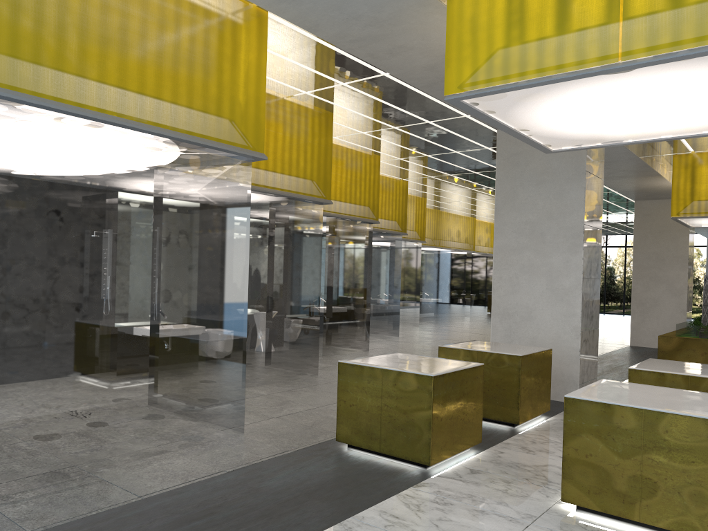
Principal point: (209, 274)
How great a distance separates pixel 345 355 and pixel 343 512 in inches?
444

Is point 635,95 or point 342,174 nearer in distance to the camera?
point 635,95

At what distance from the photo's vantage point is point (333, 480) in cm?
651

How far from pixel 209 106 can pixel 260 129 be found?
101 cm

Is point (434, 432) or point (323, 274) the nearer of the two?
point (434, 432)

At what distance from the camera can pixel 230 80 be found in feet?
25.5

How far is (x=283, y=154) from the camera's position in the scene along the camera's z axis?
39.5 ft

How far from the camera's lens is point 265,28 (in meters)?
8.24

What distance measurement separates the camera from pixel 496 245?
39.8 ft

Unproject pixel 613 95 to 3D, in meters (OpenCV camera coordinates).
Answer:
(4.03, -1.78, 5.89)

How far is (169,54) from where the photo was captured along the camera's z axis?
7027 millimetres

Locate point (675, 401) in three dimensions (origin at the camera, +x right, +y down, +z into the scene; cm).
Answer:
(449, 123, 571)

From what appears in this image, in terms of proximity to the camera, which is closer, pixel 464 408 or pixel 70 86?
pixel 70 86

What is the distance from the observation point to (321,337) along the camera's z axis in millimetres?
21387

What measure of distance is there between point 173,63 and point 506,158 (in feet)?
26.7

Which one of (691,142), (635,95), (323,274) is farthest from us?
(323,274)

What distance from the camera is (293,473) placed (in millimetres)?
6716

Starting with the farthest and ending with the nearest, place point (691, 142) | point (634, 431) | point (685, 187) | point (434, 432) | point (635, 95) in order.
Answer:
point (685, 187) > point (691, 142) > point (434, 432) > point (635, 95) > point (634, 431)

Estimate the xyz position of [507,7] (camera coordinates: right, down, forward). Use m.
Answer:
(2.88, -2.58, 5.72)

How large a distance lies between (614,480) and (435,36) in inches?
215

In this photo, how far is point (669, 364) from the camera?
842 centimetres

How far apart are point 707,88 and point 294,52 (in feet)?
18.4

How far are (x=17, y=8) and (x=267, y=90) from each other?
266 inches
